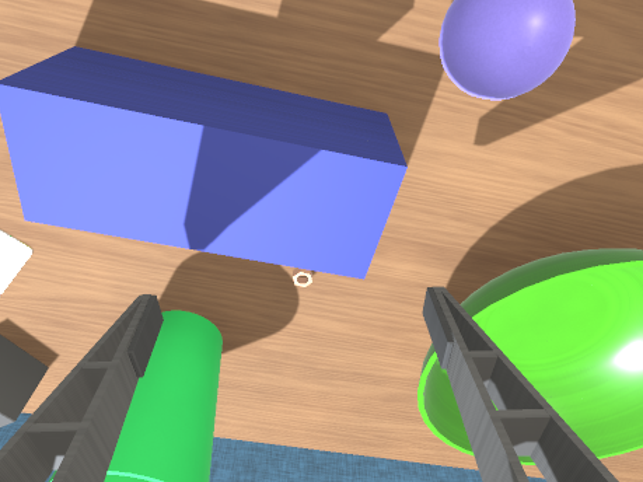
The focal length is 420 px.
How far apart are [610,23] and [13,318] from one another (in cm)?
32.9

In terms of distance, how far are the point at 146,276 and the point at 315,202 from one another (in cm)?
13.1

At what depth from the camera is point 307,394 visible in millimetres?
290

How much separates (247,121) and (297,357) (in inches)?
6.89

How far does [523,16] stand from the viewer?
0.385 feet

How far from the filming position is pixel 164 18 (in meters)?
0.150

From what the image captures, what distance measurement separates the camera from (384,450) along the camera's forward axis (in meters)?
0.335

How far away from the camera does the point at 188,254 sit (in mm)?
216

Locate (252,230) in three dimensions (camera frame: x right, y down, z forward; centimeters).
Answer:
(-2.5, -0.4, 14.7)

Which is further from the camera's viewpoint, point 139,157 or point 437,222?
point 437,222

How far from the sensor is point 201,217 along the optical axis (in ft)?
0.472

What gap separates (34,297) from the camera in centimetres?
23.5

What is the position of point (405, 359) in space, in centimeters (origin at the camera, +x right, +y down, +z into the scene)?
(5.3, 7.5, 26.8)

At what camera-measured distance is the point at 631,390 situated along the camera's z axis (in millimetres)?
249

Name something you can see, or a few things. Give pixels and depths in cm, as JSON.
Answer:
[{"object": "bowl", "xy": [573, 346], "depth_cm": 25.4}, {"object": "ball", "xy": [507, 31], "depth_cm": 11.9}, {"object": "cup", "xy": [170, 418], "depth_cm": 18.6}, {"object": "nut", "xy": [301, 280], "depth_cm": 22.4}, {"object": "block", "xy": [199, 161], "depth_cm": 13.1}]

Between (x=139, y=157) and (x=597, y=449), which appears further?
(x=597, y=449)

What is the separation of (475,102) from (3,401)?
30.0cm
